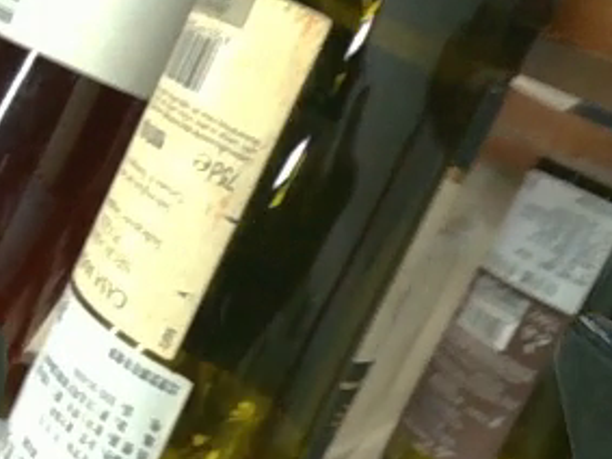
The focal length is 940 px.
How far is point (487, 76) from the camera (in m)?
0.20
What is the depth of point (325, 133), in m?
0.19
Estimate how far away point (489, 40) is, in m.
0.20
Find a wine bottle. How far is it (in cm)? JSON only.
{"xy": [370, 16], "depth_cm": 18.9}
